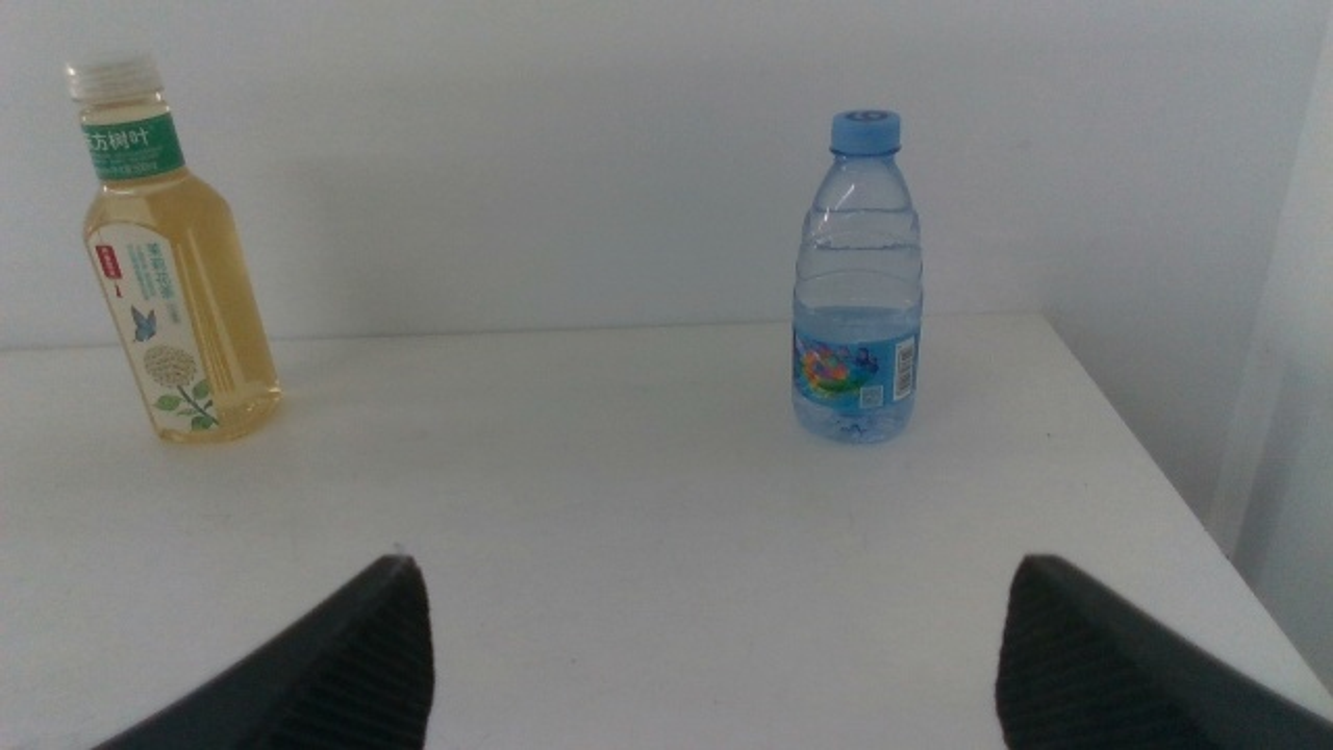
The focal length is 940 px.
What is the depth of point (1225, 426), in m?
0.69
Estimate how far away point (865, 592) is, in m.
0.40
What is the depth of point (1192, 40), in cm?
56.4
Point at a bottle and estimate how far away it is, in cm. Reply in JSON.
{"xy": [159, 230], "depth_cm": 48.0}
